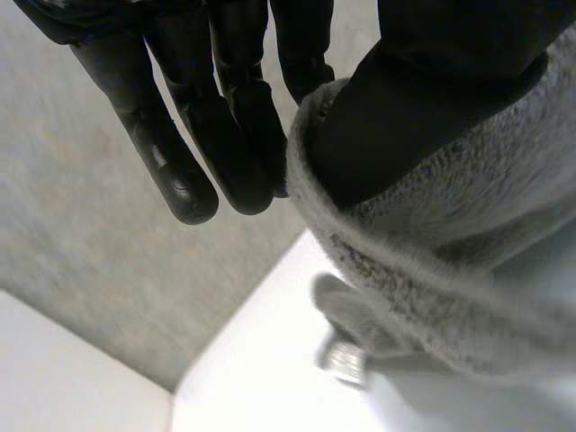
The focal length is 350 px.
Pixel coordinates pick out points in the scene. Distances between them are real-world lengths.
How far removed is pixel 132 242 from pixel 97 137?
0.203 meters

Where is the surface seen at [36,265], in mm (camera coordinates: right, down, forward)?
(-459, 84, 637)

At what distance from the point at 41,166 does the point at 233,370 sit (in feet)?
1.598

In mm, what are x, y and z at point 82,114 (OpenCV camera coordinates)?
(-367, -186, 623)

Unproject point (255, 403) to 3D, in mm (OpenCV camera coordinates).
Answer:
(-44, 241, 458)

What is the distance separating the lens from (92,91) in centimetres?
62.2

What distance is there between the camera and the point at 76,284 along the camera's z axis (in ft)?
2.163

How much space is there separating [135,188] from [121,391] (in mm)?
364

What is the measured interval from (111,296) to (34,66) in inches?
16.85

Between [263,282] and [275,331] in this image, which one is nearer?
[275,331]

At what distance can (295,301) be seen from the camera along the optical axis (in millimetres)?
567

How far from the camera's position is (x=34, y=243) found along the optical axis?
0.632 metres

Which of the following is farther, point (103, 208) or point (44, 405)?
point (103, 208)

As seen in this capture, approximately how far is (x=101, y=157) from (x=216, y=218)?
0.236 m

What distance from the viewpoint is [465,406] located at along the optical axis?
25.0cm

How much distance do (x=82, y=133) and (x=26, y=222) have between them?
18.7cm

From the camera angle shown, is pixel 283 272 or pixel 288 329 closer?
pixel 288 329

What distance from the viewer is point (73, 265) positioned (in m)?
0.653

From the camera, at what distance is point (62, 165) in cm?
62.6

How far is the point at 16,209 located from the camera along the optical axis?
24.30 inches

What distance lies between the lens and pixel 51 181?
0.625 metres
